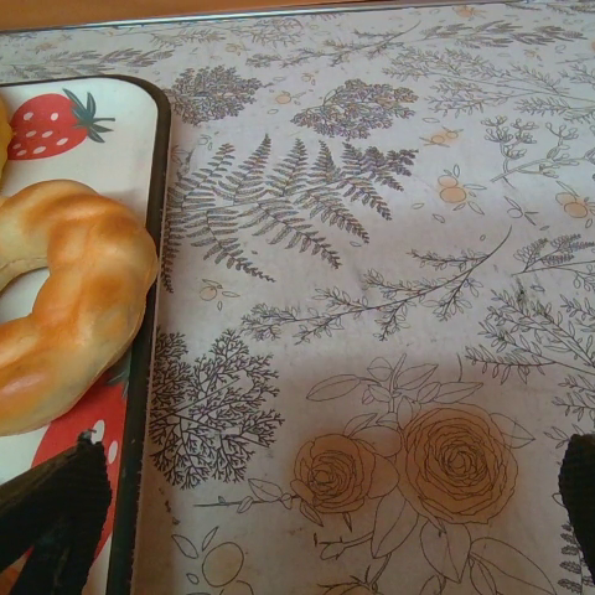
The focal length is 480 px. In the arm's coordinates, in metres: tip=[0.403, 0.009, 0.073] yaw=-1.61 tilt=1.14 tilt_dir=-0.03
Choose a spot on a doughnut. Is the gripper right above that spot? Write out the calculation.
Doughnut: at (4, 381)
Spot straight below the gripper: (339, 538)
Gap right in the image ≈ -0.101 m
Gap up in the image ≈ 0.037 m
Image right, in the arm's axes = (cos(yaw), sin(yaw)) = (cos(-1.61), sin(-1.61)) = (-0.039, -0.999)
Image up, in the arm's axes = (-sin(yaw), cos(yaw)) = (0.999, -0.039)
Move = gap right · image right + gap up · image up = -0.101 · (-0.039, -0.999) + 0.037 · (0.999, -0.039) = (0.041, 0.099) m
New position = tip + move = (0.403, 0.009) + (0.041, 0.099) = (0.444, 0.108) m
Length of the move = √(0.041² + 0.099²) = 0.107 m
Lined up (within 0.02 m)? 0.107 ≥ 0.02, so no
